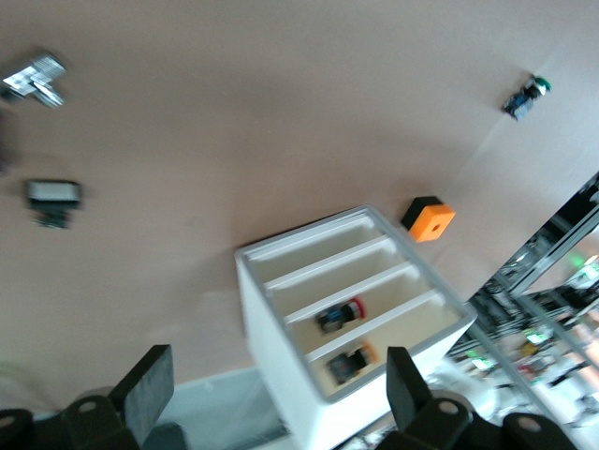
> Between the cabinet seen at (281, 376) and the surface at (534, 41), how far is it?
Straight-line distance, the surface at (534, 41) to the cabinet seen at (281, 376): 28.2 inches.
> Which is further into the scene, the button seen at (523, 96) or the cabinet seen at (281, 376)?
Seen from the camera, of the button seen at (523, 96) and the cabinet seen at (281, 376) the further one is the button.
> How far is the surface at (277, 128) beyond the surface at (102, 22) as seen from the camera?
The front-to-back separation from the surface at (102, 22) back to the surface at (277, 128) is 6.7 inches.
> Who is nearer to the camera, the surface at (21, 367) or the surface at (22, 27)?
Between the surface at (21, 367) and the surface at (22, 27), the one closer to the camera is the surface at (22, 27).
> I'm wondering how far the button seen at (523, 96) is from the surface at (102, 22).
A string stretched from the surface at (102, 22) to the button seen at (523, 96) would measure 28.4 inches.
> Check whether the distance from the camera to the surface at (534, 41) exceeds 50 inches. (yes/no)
No
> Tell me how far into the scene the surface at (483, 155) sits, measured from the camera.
The camera sees the surface at (483, 155) at a depth of 31.5 inches.
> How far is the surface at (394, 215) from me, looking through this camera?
The surface at (394, 215) sits 31.5 inches from the camera.
